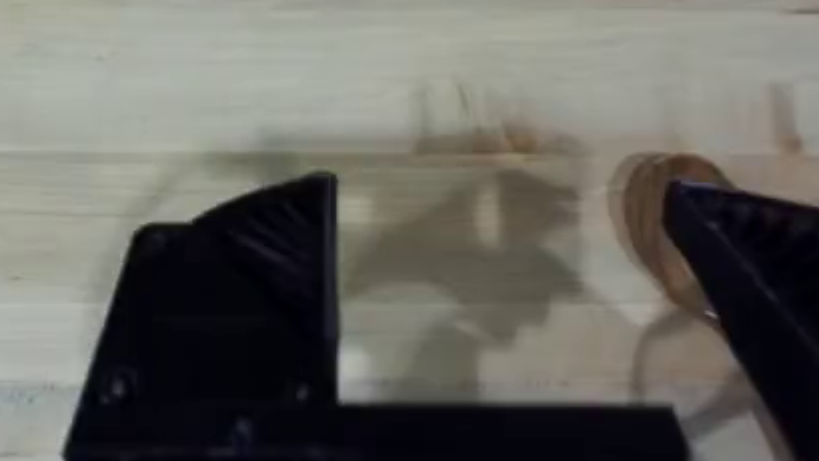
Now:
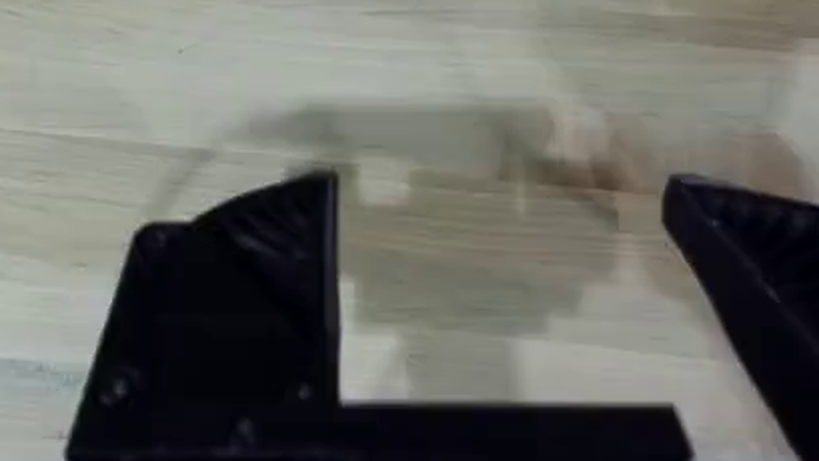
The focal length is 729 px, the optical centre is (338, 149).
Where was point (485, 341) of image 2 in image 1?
[423, 311]
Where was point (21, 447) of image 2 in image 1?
out of view
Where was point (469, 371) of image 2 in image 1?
[410, 342]
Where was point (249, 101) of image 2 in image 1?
[171, 101]
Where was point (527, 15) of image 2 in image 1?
out of view
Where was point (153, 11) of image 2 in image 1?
[69, 22]
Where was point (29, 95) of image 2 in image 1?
out of view
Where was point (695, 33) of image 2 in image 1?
out of view
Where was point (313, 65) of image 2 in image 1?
[231, 60]
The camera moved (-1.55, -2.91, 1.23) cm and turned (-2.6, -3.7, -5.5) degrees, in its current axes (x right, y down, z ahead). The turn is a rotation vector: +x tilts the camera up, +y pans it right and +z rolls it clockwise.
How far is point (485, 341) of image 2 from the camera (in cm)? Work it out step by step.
In image 1: (423, 311)
Lens distortion: small
Corrected for the turn = (423, 311) rotated by (2.6, 3.7, 5.5) degrees = (456, 288)
Shift in y = 288 - 341 = -53 px
Pixels from centre = 288 - 149 = 139 px
Depth = (focal length · move down - pixels from centre · move ahead) / shift = (729 · (-2.91) - 139 · 1.23) / (-53) = (-2121.39 - 170.97) / (-53) = -2292.36 / (-53) = 43.3 cm
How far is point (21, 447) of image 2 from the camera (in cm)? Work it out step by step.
In image 1: out of view, so can't triangulate
Depth by eye ≈ 43.2 cm
